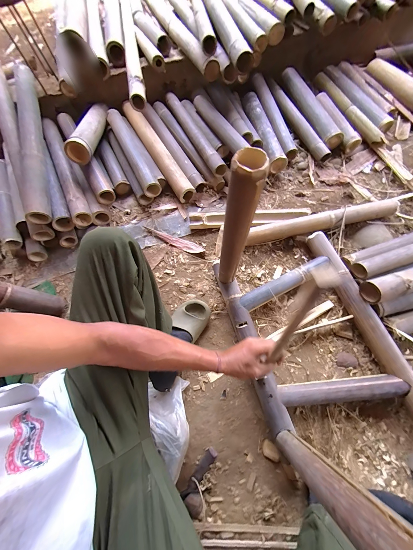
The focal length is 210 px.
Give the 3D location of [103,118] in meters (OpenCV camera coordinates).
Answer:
(-0.433, -0.658, 0.899)

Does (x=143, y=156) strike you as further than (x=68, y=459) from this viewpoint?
Yes

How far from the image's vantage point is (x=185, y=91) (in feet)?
3.538

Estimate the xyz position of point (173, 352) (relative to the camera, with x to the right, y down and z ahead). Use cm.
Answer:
(-6.0, 14.0, 38.5)

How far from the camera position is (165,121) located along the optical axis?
3.157 ft

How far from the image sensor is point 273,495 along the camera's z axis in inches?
20.51

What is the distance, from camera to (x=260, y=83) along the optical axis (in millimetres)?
1013

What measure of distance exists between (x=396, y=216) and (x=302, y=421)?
0.821 metres

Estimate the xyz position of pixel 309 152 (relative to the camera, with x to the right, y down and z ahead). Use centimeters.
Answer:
(45.7, -54.8, 95.1)

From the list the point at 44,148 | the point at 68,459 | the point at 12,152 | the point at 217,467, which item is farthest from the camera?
the point at 44,148

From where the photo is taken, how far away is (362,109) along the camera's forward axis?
0.957 m

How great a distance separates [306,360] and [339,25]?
140.8cm

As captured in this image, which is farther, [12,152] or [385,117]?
[385,117]

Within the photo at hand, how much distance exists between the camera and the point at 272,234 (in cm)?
77.2

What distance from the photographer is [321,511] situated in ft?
1.456

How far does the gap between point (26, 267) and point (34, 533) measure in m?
0.839

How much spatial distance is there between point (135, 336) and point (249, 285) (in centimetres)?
48.1

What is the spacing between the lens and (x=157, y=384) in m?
0.576

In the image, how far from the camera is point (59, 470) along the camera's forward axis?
0.248 metres

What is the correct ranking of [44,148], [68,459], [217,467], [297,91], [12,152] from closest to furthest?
[68,459], [217,467], [12,152], [44,148], [297,91]

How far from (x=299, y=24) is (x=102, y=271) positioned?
1380 mm

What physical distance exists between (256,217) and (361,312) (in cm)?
46.1

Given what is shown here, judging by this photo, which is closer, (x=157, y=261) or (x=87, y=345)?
(x=87, y=345)
